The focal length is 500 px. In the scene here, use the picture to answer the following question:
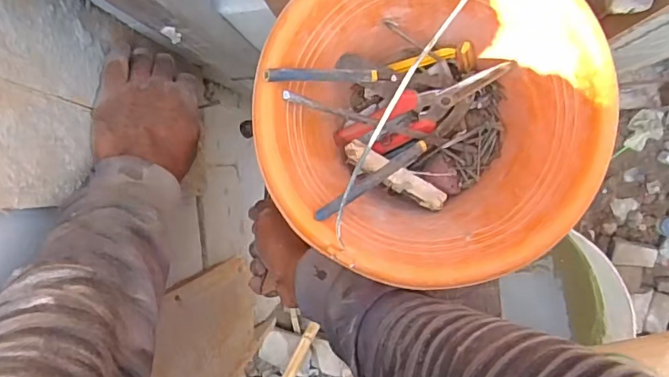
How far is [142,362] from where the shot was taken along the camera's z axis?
1.030ft

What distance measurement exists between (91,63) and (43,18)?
66 mm

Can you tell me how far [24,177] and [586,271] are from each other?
2.67 metres

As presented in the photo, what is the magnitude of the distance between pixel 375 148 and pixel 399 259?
0.14 m

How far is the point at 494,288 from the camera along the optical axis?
520 mm

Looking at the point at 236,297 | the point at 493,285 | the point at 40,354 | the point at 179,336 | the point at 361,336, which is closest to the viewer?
the point at 40,354

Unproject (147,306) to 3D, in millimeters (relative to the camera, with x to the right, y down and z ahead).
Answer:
(-126, 79, 334)

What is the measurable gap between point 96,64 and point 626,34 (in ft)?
2.24

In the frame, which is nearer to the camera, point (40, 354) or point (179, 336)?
point (40, 354)

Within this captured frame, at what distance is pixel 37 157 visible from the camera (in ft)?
1.21

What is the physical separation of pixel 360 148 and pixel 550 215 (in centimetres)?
18.9

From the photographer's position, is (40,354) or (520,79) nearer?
(40,354)

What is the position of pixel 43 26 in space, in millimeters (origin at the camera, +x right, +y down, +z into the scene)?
(-224, -125, 381)

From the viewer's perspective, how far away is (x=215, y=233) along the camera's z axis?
2.565ft

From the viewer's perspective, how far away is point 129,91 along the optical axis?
448 millimetres

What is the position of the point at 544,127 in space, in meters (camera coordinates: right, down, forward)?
(0.175, -0.051, 0.414)

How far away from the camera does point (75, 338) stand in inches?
10.96

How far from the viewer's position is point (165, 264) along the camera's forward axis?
0.38m

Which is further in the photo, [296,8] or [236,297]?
[236,297]

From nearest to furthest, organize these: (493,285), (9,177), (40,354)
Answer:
(40,354) < (9,177) < (493,285)

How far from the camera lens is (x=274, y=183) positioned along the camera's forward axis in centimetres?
37.3

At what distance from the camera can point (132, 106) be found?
445 millimetres

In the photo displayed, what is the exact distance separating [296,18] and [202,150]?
1.306 ft
